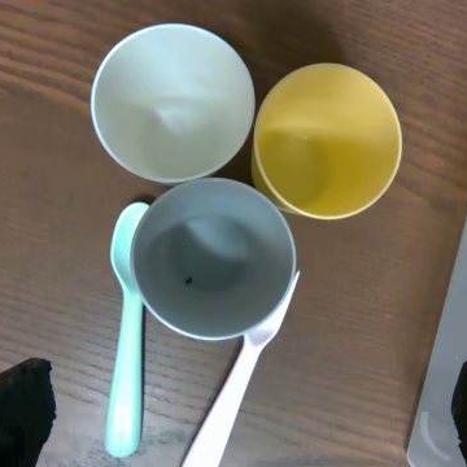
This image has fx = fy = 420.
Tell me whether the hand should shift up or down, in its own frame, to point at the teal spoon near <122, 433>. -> down
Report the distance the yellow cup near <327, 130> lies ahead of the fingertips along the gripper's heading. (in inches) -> 8.1
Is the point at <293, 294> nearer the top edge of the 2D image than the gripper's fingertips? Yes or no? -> Yes.
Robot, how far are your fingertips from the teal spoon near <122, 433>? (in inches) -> 8.2
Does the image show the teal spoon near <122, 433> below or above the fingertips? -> Below.
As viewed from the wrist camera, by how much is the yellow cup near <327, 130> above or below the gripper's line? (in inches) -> 0.5 up
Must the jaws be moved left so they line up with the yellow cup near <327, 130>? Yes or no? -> No.
